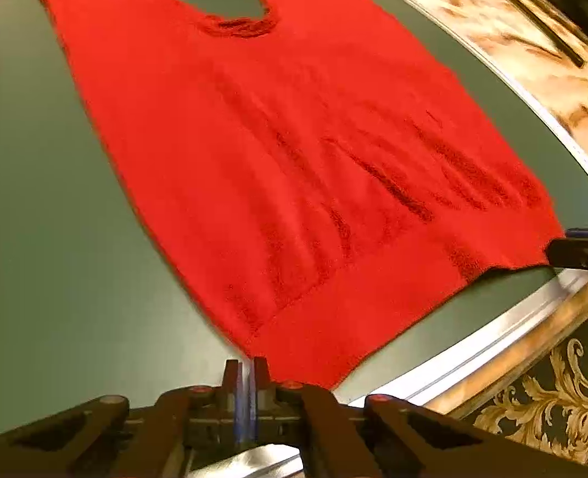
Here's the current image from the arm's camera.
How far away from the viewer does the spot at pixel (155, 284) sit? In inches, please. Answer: The spot at pixel (155, 284) sits about 7.1 in away.
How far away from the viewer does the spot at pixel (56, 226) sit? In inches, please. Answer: The spot at pixel (56, 226) sits about 7.4 in away.
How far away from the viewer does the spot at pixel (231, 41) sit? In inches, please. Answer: The spot at pixel (231, 41) sits about 11.9 in away.
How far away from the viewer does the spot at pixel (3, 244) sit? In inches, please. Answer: The spot at pixel (3, 244) sits about 7.0 in away.
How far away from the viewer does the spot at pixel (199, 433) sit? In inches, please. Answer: The spot at pixel (199, 433) sits about 3.6 in away.
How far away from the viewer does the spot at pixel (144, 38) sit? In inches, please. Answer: The spot at pixel (144, 38) sits about 11.5 in away.
